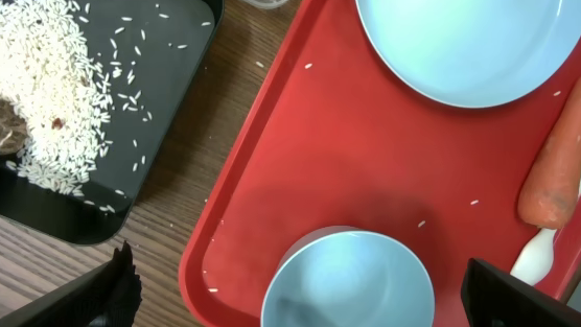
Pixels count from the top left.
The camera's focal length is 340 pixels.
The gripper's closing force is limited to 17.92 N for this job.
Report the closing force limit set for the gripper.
17.92 N
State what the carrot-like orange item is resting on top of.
It is resting on a white utensil.
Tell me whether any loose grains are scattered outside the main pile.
Yes, some loose grains lie away from the main pile.
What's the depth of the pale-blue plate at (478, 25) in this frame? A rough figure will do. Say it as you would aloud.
Twenty-five centimetres
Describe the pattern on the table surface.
Brown wood grain
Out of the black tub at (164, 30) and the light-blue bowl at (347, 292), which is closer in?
The black tub
